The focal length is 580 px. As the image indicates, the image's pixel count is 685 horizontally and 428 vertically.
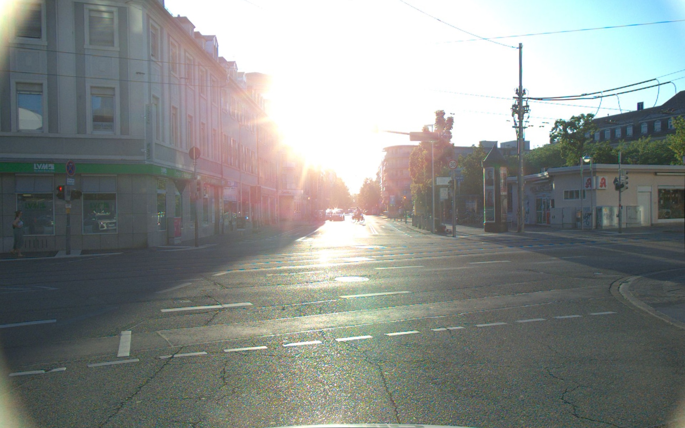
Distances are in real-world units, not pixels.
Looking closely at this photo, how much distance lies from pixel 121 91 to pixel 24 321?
64.6ft

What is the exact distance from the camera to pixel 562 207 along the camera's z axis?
4000 cm

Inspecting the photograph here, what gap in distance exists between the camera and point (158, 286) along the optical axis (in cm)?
1218

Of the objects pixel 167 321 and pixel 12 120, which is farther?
pixel 12 120

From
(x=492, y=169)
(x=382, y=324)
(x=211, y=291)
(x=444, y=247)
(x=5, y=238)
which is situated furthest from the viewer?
(x=492, y=169)

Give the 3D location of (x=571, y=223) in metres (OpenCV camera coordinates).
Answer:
(15.21, 0.84, 39.31)

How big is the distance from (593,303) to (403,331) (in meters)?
3.65

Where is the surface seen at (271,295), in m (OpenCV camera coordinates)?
(-1.41, 1.50, 10.59)

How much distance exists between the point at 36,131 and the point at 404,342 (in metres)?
23.8

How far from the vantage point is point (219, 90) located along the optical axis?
41.6 meters

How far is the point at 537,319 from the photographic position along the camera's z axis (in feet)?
27.1

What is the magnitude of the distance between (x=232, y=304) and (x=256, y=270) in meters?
5.18

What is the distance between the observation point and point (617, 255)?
17.5 meters

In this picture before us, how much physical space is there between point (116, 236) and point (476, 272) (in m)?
18.4

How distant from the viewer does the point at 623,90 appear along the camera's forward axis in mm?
28648

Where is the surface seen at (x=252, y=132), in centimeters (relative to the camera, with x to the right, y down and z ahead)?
(-905, -706, 5474)

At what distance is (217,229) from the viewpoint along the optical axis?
40791 mm

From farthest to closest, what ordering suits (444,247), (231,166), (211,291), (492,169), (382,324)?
(231,166) > (492,169) > (444,247) > (211,291) > (382,324)

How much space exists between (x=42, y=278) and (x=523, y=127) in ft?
93.1

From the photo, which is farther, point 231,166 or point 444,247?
point 231,166

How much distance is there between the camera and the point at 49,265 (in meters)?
18.4

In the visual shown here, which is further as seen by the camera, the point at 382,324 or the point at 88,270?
the point at 88,270

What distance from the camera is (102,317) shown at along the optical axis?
28.9ft
